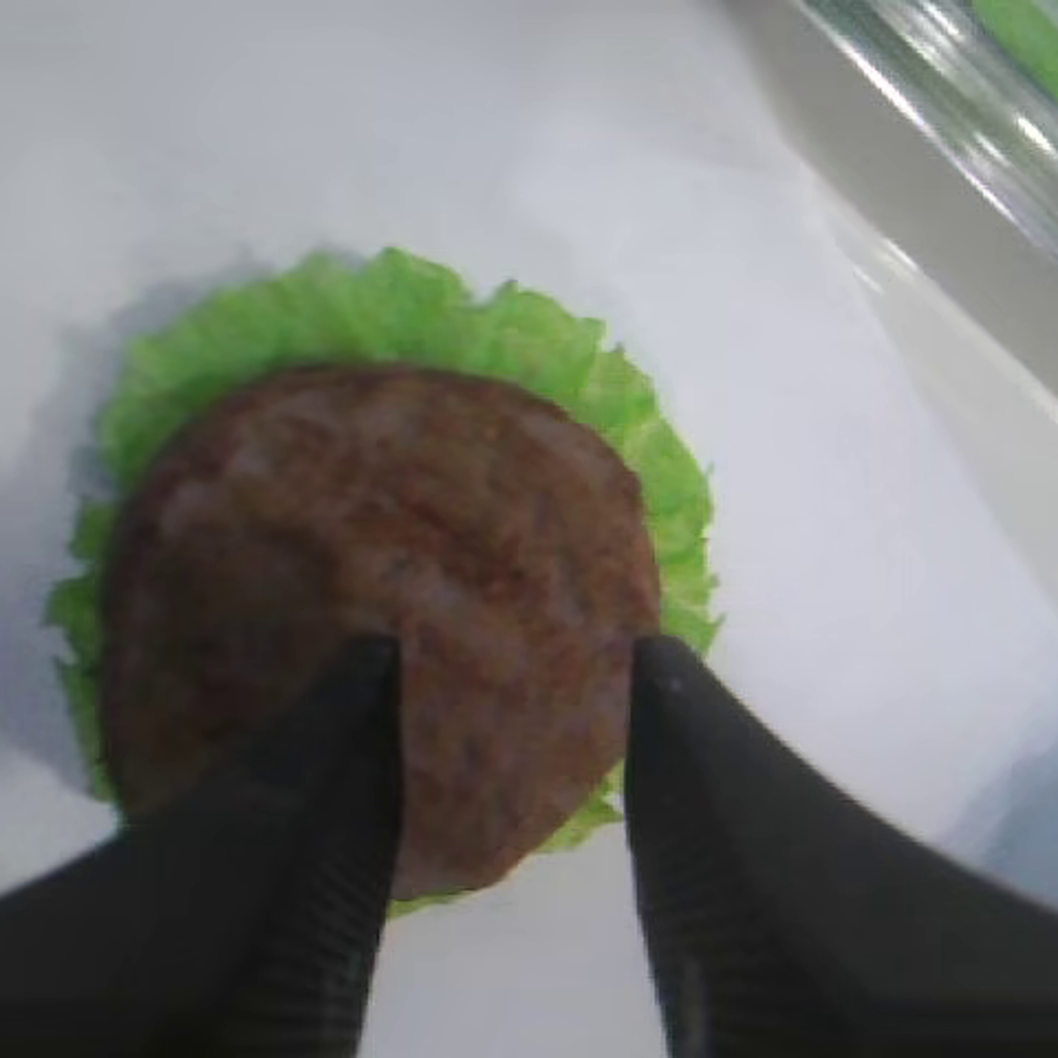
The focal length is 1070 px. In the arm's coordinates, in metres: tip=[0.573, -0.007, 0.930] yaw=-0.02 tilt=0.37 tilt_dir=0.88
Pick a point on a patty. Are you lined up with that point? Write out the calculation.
Patty: pixel (373, 585)
Going straight down, the gripper lands at: (447, 629)
Gap right in the image: about -0.011 m
Gap up in the image: about 0.008 m
Image right, in the arm's axes = (cos(yaw), sin(yaw)) = (cos(-0.02), sin(-0.02)) = (1.000, -0.020)
Image up, in the arm's axes = (-sin(yaw), cos(yaw)) = (0.020, 1.000)
Move = gap right * image right + gap up * image up = -0.011 * (1.000, -0.020) + 0.008 * (0.020, 1.000) = (-0.011, 0.008) m
Goal = tip + move = (0.573, -0.007) + (-0.011, 0.008) = (0.562, 0.001) m
Length of the move = sqrt((-0.011)^2 + 0.008^2) = 0.014 m
Lined up (within 0.02 m)? 0.014 < 0.02, so yes
